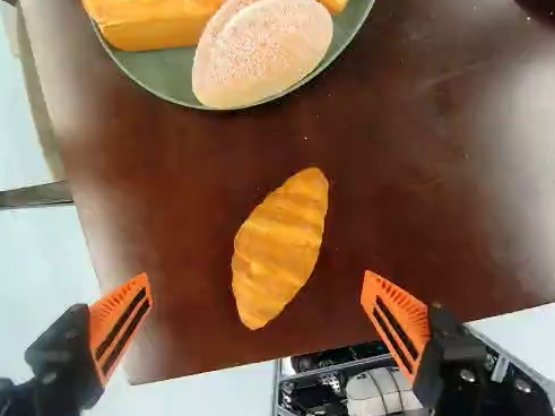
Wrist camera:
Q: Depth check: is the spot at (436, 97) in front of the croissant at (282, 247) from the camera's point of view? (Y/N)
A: N
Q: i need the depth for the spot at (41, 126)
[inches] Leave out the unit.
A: 20.1
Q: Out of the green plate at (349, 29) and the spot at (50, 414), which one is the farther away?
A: green plate at (349, 29)
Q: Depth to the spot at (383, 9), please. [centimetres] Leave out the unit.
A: 23.8
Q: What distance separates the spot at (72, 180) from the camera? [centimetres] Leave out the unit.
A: 25.2
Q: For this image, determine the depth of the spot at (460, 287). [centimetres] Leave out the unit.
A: 23.9
